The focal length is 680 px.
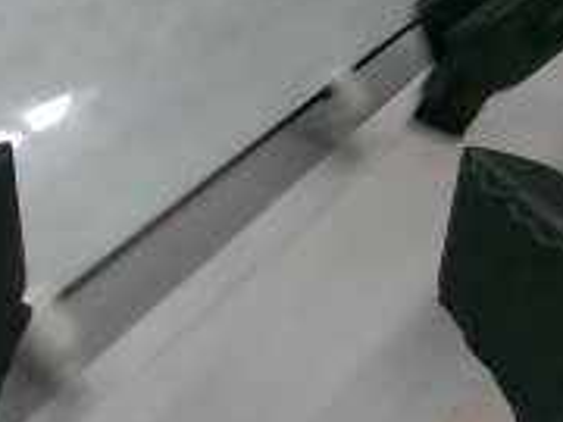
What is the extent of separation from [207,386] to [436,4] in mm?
142

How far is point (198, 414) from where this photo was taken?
213 millimetres

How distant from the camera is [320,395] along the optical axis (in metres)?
0.225

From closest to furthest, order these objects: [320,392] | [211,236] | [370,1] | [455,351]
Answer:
[320,392] < [455,351] < [211,236] < [370,1]

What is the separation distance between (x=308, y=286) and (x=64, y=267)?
9.5 centimetres

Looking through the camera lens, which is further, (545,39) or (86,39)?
(86,39)

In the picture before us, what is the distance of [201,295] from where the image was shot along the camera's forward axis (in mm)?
249

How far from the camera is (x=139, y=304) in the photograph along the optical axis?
24.2 centimetres

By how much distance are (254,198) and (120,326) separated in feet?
0.284

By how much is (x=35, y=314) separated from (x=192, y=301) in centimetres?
6.8

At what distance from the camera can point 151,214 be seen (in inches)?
9.12

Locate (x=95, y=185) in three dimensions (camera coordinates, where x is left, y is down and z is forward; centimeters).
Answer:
(6.2, -0.8, 22.0)

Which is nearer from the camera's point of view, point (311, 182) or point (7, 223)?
point (7, 223)

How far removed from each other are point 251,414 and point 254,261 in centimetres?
6.8

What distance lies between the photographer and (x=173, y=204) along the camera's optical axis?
0.238 meters

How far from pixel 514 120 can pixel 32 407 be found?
0.876 feet

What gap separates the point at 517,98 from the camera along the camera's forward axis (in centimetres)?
37.1

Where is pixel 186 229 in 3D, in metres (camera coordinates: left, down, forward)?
(0.039, 0.008, 0.273)

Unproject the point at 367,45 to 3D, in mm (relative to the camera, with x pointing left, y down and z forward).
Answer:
(-38, -76, 327)

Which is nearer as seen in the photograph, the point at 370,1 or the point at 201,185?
the point at 201,185

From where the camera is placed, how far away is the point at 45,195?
208 mm

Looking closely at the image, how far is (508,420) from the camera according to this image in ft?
0.748

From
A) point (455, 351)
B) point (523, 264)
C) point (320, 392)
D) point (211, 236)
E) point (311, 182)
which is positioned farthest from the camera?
point (311, 182)
